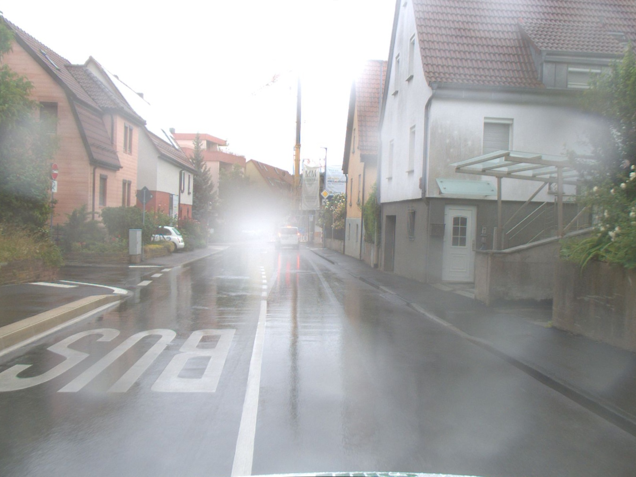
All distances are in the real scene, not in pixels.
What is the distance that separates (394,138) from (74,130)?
14.0 metres

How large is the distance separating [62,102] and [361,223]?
14915 mm

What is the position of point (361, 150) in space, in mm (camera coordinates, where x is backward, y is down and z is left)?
(-31685, -4154, -2136)

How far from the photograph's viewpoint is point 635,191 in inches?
325

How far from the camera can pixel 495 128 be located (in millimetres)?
18103

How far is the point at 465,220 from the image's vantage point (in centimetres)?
1810

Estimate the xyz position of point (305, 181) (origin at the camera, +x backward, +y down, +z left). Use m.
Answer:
(-71.47, -6.02, 1.36)

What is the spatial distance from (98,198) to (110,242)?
8.73 ft

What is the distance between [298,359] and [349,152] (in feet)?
106

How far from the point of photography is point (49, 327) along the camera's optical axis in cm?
950

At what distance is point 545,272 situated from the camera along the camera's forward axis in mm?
12681

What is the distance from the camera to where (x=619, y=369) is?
662cm

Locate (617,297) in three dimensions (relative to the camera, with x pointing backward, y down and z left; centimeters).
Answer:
(-801, 72, -377)

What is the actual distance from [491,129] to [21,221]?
12832mm

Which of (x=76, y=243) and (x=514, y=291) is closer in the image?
(x=514, y=291)

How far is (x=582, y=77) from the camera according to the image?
59.7ft

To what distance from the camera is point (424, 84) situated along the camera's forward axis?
61.6 ft

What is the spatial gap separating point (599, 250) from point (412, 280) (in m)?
10.4

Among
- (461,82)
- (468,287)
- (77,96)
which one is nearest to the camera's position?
(468,287)

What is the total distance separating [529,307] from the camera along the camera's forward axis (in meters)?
12.4

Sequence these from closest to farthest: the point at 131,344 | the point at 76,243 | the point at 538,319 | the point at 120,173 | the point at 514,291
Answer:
the point at 131,344
the point at 538,319
the point at 514,291
the point at 76,243
the point at 120,173

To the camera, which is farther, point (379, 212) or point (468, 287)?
point (379, 212)

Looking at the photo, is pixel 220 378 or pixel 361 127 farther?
pixel 361 127
